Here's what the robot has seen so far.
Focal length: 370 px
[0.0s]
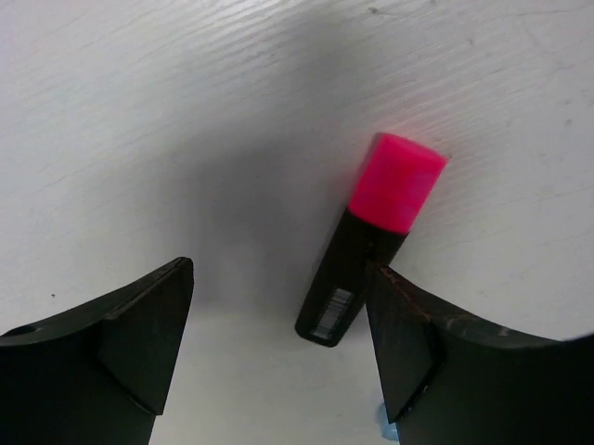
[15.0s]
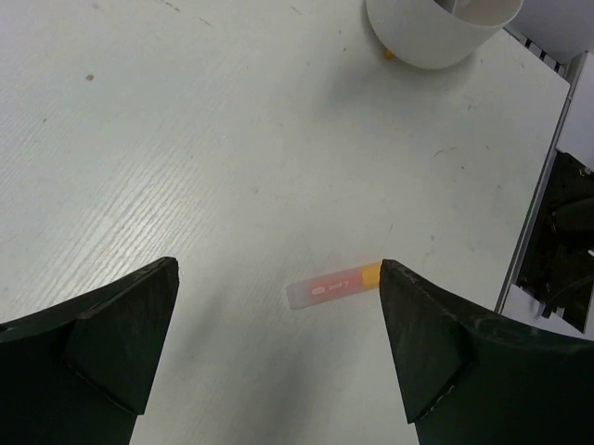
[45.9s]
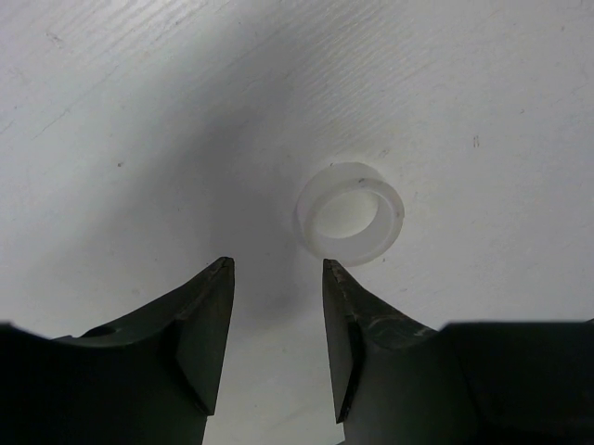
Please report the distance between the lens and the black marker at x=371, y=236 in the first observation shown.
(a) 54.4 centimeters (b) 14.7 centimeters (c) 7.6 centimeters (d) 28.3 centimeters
b
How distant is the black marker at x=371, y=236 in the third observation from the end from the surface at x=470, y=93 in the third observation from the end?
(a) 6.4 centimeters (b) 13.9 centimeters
a
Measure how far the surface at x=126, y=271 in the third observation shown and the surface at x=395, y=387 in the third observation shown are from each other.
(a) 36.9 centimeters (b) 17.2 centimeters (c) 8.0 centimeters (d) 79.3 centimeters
b
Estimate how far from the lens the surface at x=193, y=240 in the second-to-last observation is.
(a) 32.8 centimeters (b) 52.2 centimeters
a
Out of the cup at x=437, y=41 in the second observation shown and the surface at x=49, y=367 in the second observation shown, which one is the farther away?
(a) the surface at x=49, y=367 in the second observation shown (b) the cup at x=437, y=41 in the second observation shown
b
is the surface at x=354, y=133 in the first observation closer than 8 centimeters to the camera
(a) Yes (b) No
b
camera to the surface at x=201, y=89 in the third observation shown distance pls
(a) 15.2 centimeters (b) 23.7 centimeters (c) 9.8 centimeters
a
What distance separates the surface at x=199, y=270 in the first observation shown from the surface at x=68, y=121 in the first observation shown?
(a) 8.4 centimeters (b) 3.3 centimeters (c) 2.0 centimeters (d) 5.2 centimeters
a
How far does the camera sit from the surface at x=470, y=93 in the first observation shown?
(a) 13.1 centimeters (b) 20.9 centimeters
a
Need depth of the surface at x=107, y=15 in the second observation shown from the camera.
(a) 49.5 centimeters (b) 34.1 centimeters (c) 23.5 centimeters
b
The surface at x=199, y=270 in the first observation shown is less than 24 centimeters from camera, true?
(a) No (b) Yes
b
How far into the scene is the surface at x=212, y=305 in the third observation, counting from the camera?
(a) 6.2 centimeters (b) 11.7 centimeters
b
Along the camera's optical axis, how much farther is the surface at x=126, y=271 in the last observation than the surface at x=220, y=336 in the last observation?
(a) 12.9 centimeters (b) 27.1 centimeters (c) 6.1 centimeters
c
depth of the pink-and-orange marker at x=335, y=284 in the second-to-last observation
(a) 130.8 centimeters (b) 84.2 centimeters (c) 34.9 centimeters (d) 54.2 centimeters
c
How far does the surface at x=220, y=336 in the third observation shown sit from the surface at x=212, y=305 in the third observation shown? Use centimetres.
2.0 centimeters
